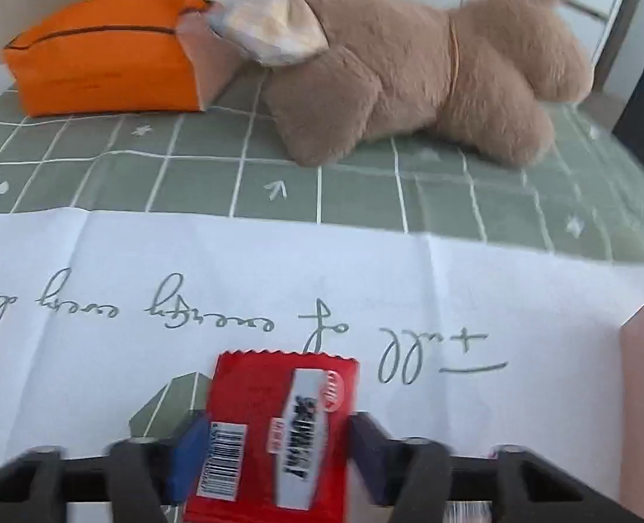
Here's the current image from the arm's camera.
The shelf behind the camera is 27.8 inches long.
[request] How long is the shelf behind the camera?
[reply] The shelf behind the camera is 27.8 inches long.
[request] what is distance of the small red packet at (281, 444) to the camera
Measure in mm. Answer in JSON.
[reply] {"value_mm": 148}
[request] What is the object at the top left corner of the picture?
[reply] It is an orange pouch-like item with a dark line across it.
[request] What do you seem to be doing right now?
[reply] I seem to be picking up or putting down a red packet over a white sheet.
[request] Can you tell how far the orange pouch at (108, 58) is from the camera? Measure in mm. Answer in JSON.
[reply] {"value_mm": 246}
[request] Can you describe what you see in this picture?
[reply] A red packet sits between dark gripper jaws above a white sheet with handwriting on it, with a brown plush toy and an orange pouch-like item on a green checked cloth behind.
[request] distance from camera to the brown plush toy at (419, 69)? Measure in mm. Answer in JSON.
[reply] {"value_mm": 230}
[request] How far is the orange pouch at (108, 58) to the brown plush toy at (419, 69)? Measure in mm. Answer in JSON.
[reply] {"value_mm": 197}
